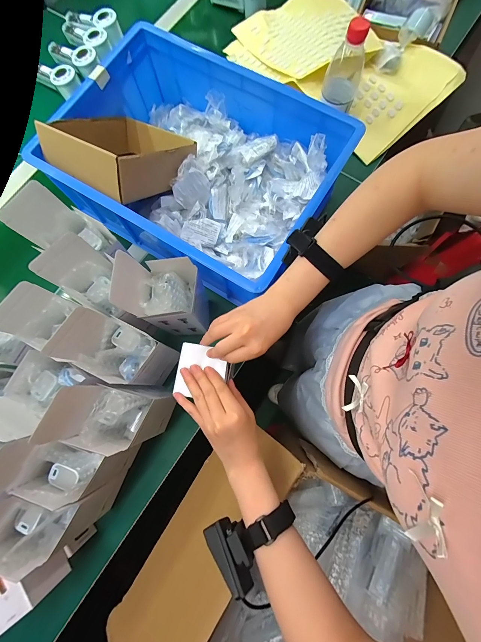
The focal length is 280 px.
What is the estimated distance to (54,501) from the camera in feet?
1.079

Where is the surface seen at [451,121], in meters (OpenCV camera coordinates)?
(0.759, -0.715, 1.012)

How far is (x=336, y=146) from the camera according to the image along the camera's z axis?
1.657 ft

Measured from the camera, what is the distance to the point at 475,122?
1.076 m

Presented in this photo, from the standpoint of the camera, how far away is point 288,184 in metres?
0.526

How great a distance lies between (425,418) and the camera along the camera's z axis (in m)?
0.198

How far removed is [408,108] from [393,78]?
74 millimetres

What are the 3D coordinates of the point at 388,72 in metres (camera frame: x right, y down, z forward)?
(0.311, -0.522, 0.593)

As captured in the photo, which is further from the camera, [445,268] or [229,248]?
[445,268]

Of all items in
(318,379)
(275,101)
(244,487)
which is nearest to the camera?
(244,487)

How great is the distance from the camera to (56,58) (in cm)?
67.8

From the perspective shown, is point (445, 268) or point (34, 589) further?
point (445, 268)

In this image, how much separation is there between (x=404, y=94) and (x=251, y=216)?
0.424 metres

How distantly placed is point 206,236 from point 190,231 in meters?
0.031

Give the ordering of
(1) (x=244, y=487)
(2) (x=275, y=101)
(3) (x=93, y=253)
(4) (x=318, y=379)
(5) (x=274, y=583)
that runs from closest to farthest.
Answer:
(5) (x=274, y=583)
(1) (x=244, y=487)
(3) (x=93, y=253)
(4) (x=318, y=379)
(2) (x=275, y=101)

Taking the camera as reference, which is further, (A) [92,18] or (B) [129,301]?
(A) [92,18]

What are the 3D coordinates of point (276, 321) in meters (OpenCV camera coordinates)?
(0.044, 0.001, 0.345)

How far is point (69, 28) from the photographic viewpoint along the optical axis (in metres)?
0.686

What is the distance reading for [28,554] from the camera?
1.093ft

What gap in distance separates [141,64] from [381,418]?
743mm

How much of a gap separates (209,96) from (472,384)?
63.8 centimetres

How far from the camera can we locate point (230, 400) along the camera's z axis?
1.147ft

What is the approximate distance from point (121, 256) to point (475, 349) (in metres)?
0.353
